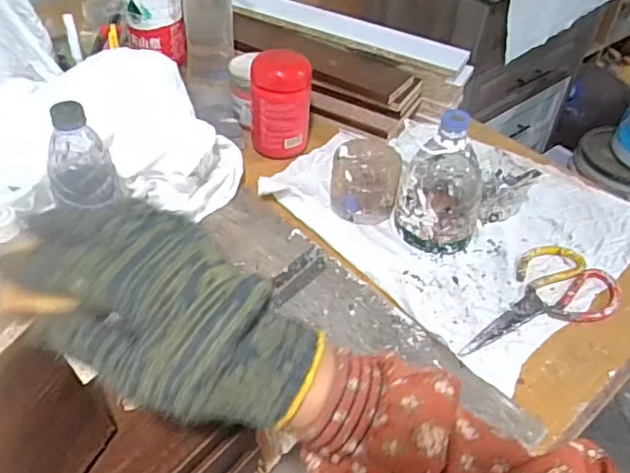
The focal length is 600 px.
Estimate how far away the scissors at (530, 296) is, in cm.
68.4
